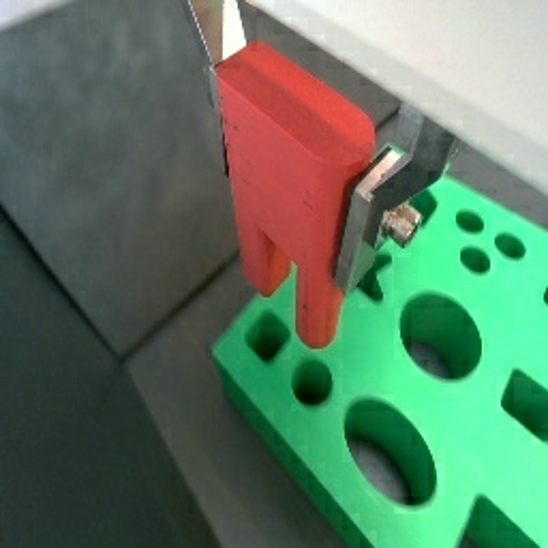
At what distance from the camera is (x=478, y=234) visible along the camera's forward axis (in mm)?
265

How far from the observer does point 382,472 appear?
0.770 feet

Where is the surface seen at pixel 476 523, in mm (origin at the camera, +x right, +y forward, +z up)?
(124, 198, -111)

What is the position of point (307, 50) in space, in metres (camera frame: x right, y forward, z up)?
(0.044, 0.369, 0.188)

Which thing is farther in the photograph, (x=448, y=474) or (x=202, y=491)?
(x=202, y=491)

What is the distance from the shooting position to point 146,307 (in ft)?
0.972

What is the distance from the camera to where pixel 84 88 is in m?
0.272

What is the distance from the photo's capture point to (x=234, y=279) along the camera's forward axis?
0.327 meters

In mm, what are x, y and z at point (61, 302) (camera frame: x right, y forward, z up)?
(-158, 254, -15)

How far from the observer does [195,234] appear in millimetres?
315

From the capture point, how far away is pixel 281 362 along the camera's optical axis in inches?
8.85

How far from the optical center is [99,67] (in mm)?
276

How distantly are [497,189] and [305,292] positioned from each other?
1.036ft

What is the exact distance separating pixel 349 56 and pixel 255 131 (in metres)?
0.058

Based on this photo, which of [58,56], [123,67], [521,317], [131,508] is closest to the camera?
[131,508]

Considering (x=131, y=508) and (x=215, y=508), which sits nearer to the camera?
(x=131, y=508)

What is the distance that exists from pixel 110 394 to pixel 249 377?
97mm

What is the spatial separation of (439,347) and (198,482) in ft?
0.665

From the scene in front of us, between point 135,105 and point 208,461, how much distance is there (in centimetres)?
22.9

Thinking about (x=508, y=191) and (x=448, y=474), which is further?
(x=508, y=191)

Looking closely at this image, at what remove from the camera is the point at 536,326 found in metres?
0.223

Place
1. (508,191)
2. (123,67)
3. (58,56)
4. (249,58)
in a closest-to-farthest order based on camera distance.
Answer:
1. (249,58)
2. (58,56)
3. (123,67)
4. (508,191)

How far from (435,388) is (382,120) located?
296mm
